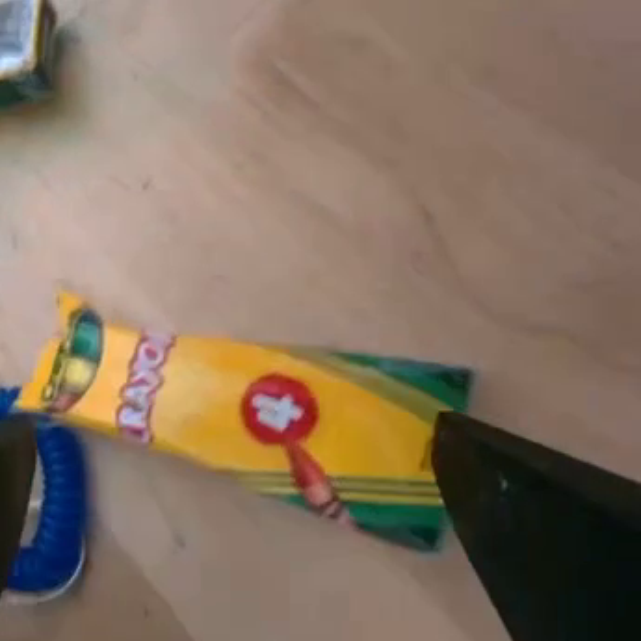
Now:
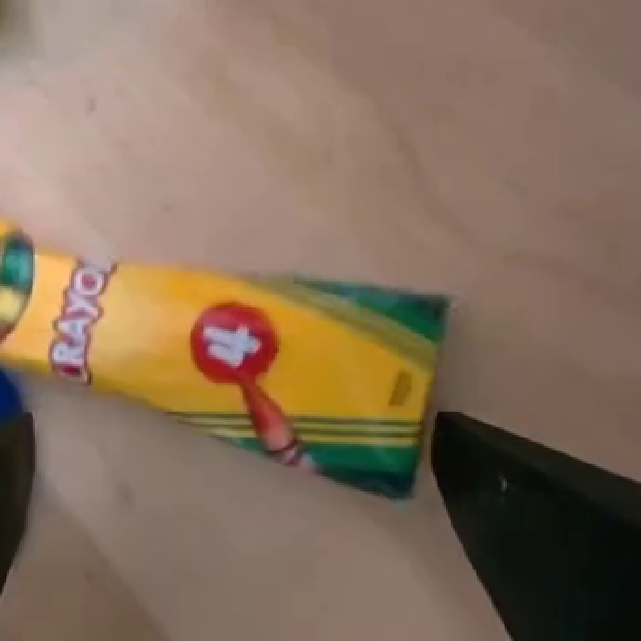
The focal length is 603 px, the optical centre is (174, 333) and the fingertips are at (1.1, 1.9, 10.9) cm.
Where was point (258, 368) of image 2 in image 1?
[301, 433]
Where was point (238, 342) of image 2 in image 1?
[283, 409]
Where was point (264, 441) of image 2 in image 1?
[307, 497]
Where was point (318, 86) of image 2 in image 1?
[352, 169]
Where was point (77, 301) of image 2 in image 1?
[140, 371]
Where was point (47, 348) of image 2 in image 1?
[114, 412]
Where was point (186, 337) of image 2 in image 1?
[237, 404]
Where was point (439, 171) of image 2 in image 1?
[463, 251]
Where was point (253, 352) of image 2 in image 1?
[296, 418]
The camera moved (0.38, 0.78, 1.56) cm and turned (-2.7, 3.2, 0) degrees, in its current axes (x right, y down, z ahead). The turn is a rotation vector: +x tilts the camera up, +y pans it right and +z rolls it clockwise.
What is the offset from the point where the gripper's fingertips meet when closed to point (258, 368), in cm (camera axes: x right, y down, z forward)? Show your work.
Same point in image 1: (301, 433)
Lens distortion: small
Corrected for the turn = (301, 433) rotated by (2.7, -3.2, 0) degrees = (265, 403)
Disparity in y = 403 - 368 = 35 px
Pixels from centre = 403 - 333 = 70 px
Depth = (focal length * move down - pixels from centre * move ahead) / disparity = (603 * 0.78 - 70 * 1.56) / 35 = (470.34 - 109.2) / 35 = 361.14 / 35 = 10.3 cm
Right of the camera = (x - centre x) * depth / focal length = (258 - 174) * 10.3 / 603 = 1.4 cm
Down from the camera = (y - centre y) * depth / focal length = (368 - 333) * 10.3 / 603 = 0.6 cm
From the fingertips = (right, down, depth) - fingertips = (1.4, 0.6, 10.3) - (1.1, 1.9, 10.9) = (0.3, -1.3, -0.6) cm
Is that point where the fingertips would close? maybe
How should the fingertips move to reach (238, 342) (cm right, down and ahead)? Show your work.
Same point in image 1: (283, 409)
Lens distortion: small
Corrected for the turn = (283, 409) rotated by (2.7, -3.2, 0) degrees = (248, 380)
Disparity in y = 380 - 342 = 38 px
Pixels from centre = 380 - 333 = 47 px
Depth = (focal length * move down - pixels from centre * move ahead) / disparity = (603 * 0.78 - 47 * 1.56) / 38 = (470.34 - 73.32) / 38 = 397.02 / 38 = 10.4 cm
Right of the camera = (x - centre x) * depth / focal length = (238 - 174) * 10.4 / 603 = 1.1 cm
Down from the camera = (y - centre y) * depth / focal length = (342 - 333) * 10.4 / 603 = 0.2 cm
From the fingertips = (right, down, depth) - fingertips = (1.1, 0.2, 10.4) - (1.1, 1.9, 10.9) = (0.0, -1.7, -0.5) cm
Is that point where the fingertips would close? maybe
